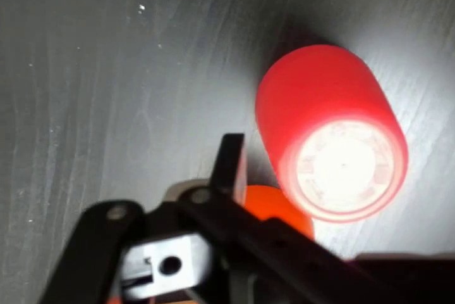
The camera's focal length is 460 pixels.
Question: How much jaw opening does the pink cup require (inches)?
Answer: ~2.3 in.

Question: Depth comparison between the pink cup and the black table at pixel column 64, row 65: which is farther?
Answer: The black table.

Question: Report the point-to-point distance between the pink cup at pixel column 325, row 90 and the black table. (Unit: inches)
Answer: ~6.0 in.

